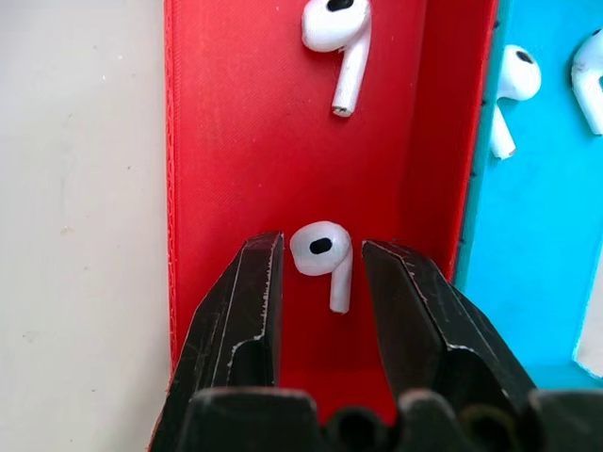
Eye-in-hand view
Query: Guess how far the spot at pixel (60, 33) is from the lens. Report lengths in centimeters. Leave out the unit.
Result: 9.6
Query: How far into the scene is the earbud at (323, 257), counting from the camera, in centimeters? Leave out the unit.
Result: 10.4
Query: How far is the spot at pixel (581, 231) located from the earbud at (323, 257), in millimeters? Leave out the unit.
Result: 89
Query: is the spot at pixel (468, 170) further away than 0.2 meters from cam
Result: Nope.
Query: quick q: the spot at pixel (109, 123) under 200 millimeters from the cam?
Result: Yep.
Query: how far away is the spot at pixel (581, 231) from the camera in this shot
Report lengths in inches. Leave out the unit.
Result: 4.8
